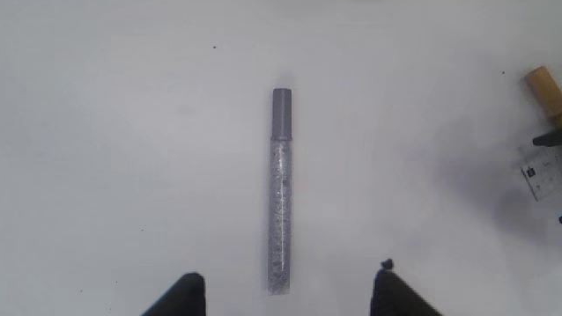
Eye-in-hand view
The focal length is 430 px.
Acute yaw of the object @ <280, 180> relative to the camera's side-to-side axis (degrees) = 89 degrees
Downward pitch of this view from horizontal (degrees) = 84 degrees
